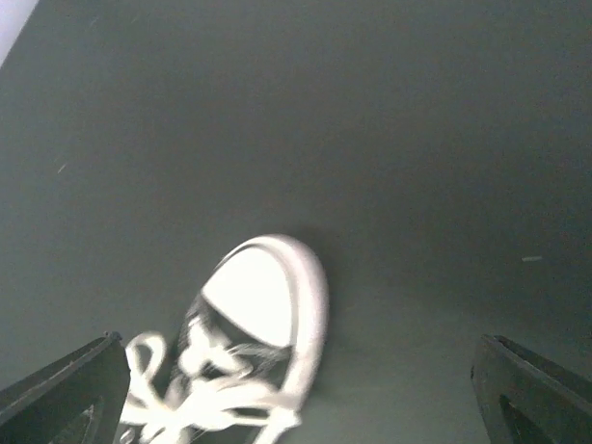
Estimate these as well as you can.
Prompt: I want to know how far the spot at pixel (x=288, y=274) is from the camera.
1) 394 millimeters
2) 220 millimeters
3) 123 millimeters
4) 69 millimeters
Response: 2)

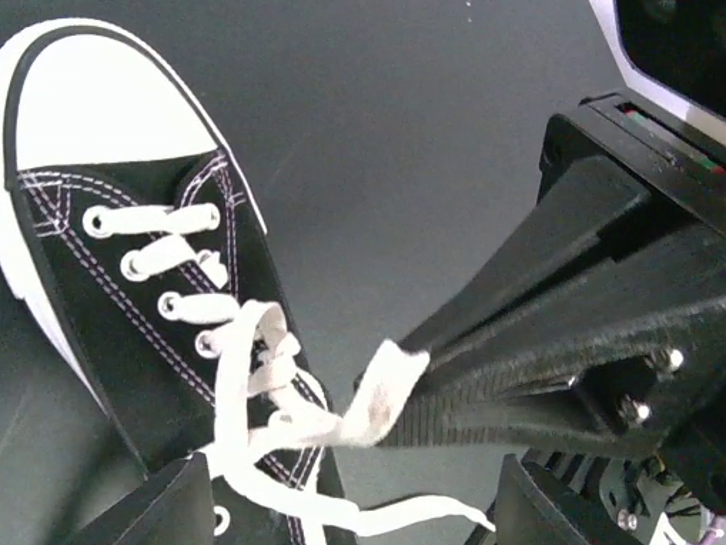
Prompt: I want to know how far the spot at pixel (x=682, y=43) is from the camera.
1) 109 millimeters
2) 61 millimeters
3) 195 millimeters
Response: 1)

